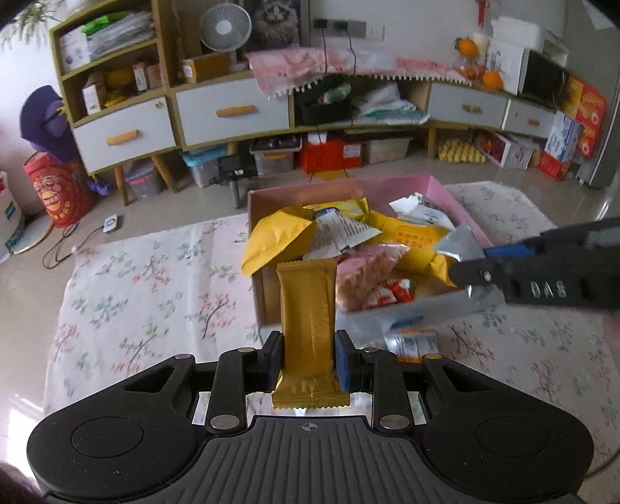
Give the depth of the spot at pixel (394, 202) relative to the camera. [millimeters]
348
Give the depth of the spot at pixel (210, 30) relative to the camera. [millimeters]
675
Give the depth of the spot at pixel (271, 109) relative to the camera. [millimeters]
847
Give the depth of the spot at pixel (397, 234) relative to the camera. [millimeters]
284
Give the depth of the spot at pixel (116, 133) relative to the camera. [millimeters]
725
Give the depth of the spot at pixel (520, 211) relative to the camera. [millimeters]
399
